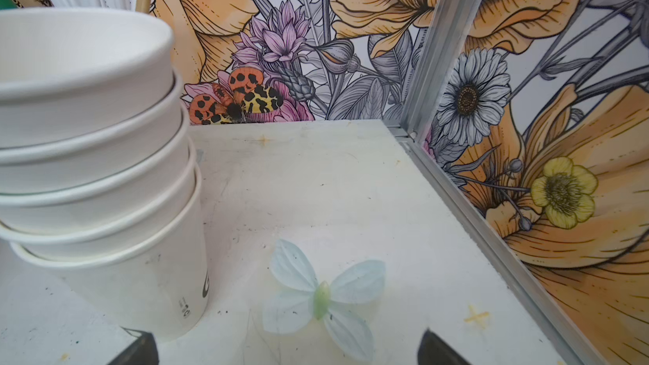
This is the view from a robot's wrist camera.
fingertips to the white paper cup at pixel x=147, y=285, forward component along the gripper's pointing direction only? 4.3 centimeters.
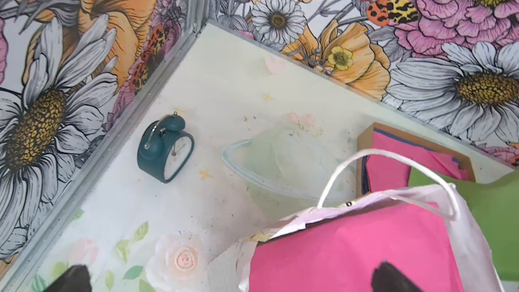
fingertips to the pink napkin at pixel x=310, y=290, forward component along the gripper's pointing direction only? 10.0 centimeters.
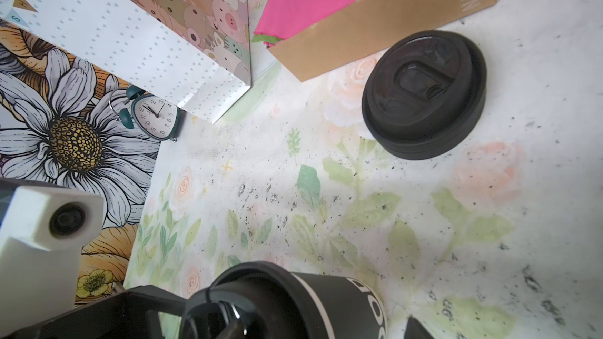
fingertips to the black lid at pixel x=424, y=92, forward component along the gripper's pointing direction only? 11.7 centimeters.
